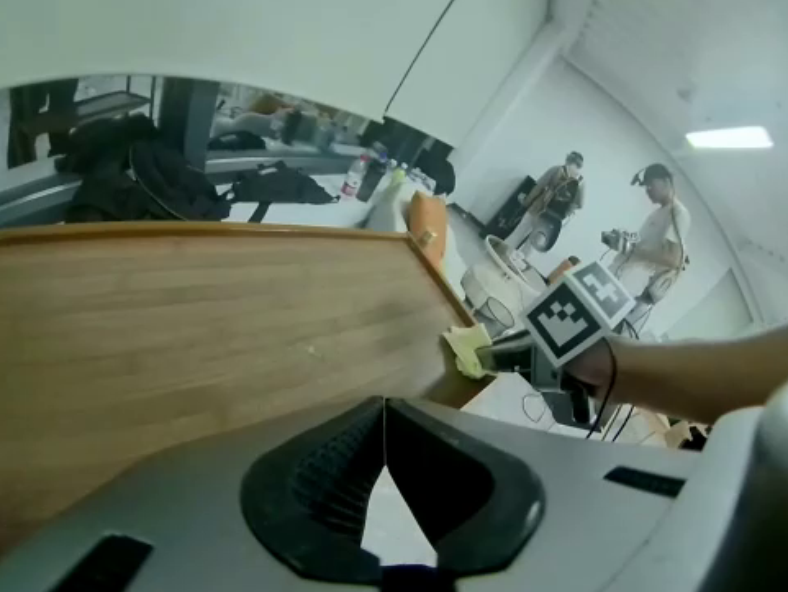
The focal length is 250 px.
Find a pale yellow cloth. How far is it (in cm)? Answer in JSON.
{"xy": [466, 340], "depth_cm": 33.7}
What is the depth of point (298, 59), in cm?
54.7
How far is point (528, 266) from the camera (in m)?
1.748
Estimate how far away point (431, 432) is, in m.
0.076
